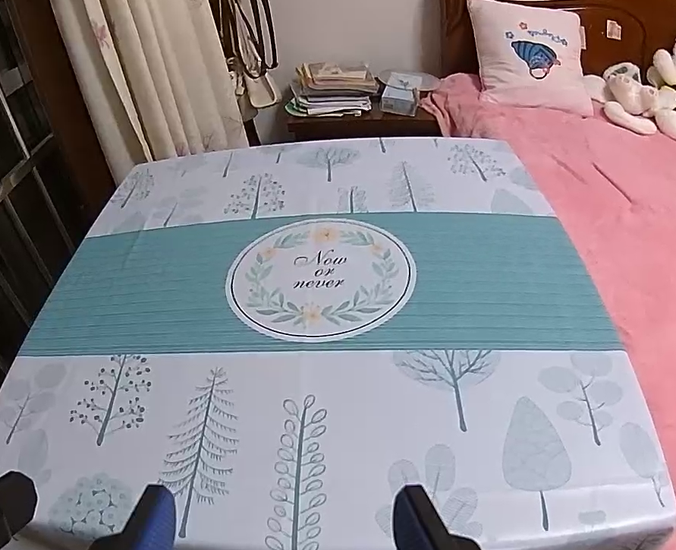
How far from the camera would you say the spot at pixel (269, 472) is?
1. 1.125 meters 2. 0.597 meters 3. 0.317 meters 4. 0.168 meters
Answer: 3
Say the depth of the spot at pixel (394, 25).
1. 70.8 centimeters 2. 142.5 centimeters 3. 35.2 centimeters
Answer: 2
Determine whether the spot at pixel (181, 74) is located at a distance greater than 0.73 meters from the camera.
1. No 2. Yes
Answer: 2
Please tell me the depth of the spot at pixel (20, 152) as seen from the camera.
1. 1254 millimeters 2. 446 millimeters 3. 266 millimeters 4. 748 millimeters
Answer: 4
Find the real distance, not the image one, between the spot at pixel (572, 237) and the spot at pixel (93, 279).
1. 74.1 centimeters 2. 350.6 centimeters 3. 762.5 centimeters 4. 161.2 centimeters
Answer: 1
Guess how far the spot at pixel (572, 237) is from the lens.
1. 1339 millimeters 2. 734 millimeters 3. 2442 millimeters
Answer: 2
